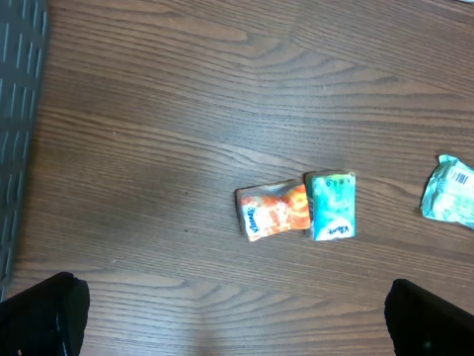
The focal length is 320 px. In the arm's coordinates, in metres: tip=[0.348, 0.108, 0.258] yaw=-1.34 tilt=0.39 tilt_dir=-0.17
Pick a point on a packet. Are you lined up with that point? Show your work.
Packet: pixel (470, 201)
Where the gripper would land: (195, 184)
Gap right in the image ≈ 0.324 m
Gap up in the image ≈ -0.020 m
Image right, in the arm's axes = (cos(yaw), sin(yaw)) = (cos(-1.34), sin(-1.34)) = (0.229, -0.973)
Image up, in the arm's axes = (-sin(yaw), cos(yaw)) = (0.973, 0.229)
Move = gap right × image right + gap up × image up = 0.324 × (0.229, -0.973) + (-0.020) × (0.973, 0.229) = (0.055, -0.320) m
New position = tip + move = (0.348, 0.108) + (0.055, -0.320) = (0.403, -0.212) m
Distance to move = √(0.055² + (-0.320)²) = 0.325 m
Lined up (within 0.02 m)? 0.325 ≥ 0.02, so no
